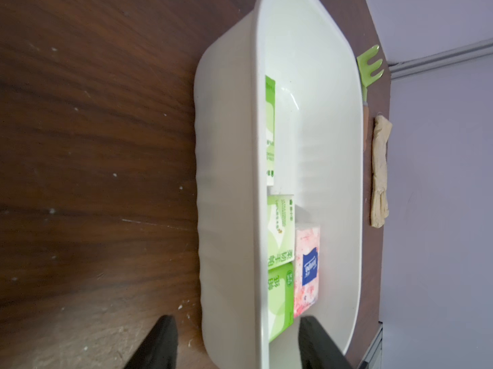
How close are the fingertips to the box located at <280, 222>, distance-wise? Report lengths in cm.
About 8.7 cm

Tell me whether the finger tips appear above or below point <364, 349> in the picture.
Above

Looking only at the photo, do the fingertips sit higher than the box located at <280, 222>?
No

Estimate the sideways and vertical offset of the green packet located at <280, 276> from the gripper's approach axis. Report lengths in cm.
Right by 2.9 cm, down by 5.0 cm

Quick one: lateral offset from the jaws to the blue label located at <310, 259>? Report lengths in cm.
Right by 6.2 cm

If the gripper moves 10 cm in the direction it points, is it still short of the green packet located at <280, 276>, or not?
No

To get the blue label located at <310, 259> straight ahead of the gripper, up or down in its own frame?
Down

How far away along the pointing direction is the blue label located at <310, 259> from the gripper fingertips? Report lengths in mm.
About 99 mm

